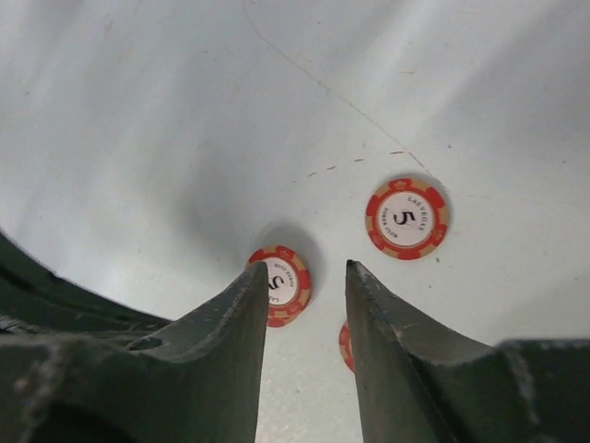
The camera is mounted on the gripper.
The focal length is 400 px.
Compared to point (426, 322), how much farther from the lens is point (107, 225), in cm? No need to be exact. Tell me briefly.
It's 19 centimeters farther away.
how far between point (315, 180) and point (100, 57)
[cm] No need to be exact. Tell me briefly.
Best guess: 17 centimeters.
Depth check: which is nearer the camera, point (100, 57) or point (315, 180)? Tell me briefly.
Point (315, 180) is closest.
What is the distance between the half-hidden chip at (289, 281) and point (426, 322), measured point to point, in cm? No need to be exact. Tell me briefly.
Looks like 13 centimeters.
Does the half-hidden chip at (289, 281) sit beyond the 53 centimeters mark from the camera?
no
Depth ordering question: point (31, 324) in front of point (273, 409) relative to the camera?
yes
how far away is point (345, 121) from the camera in this shot
[cm] No need to be exact. Tell me briefly.
It's 20 centimeters away.
